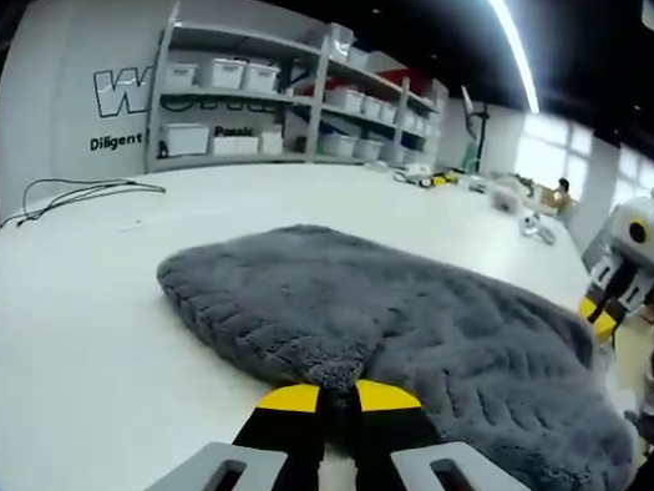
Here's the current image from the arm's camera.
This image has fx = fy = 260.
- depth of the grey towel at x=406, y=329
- around 5.5 inches
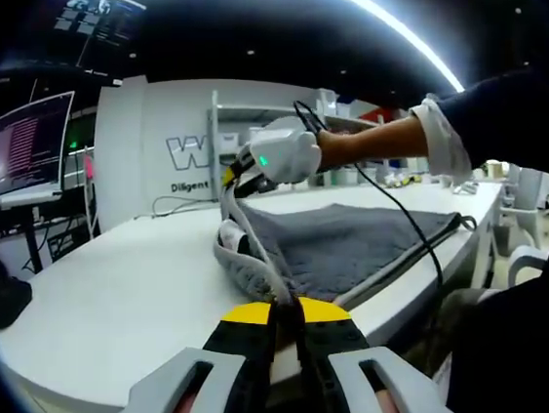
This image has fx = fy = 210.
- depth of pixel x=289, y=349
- around 3.6 inches
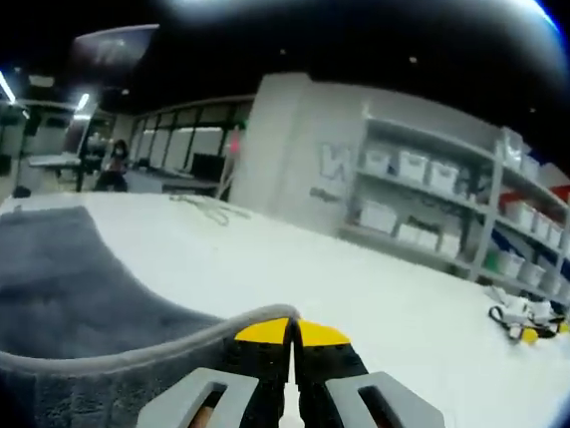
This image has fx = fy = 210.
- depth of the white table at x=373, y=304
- around 13.8 inches
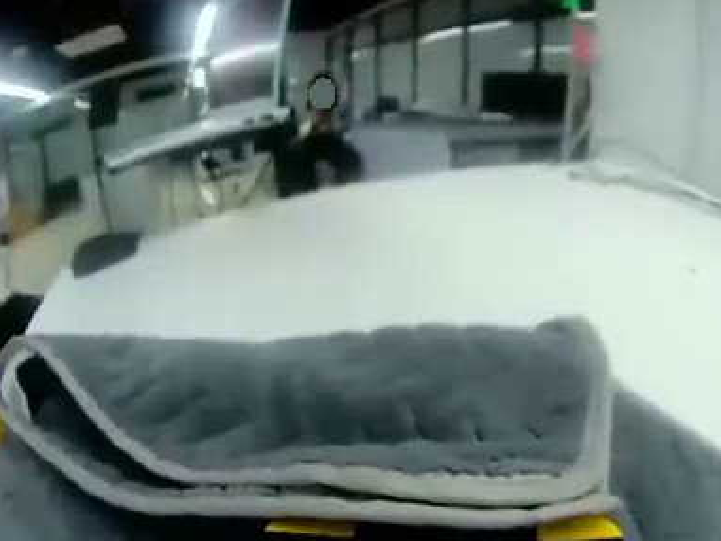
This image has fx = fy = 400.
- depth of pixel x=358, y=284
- around 12.0 inches
